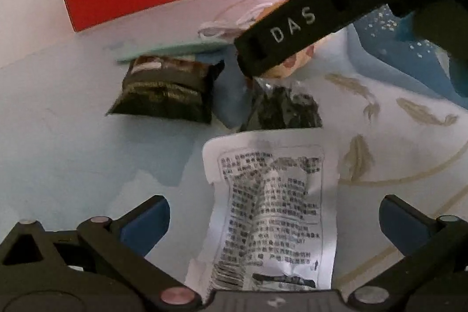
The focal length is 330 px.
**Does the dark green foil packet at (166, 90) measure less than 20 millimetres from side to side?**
Nope

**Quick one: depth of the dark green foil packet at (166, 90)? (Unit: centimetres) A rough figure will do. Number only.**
19

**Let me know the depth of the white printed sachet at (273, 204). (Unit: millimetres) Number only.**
143

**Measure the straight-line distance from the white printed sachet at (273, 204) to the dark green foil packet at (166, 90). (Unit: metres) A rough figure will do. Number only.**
0.09

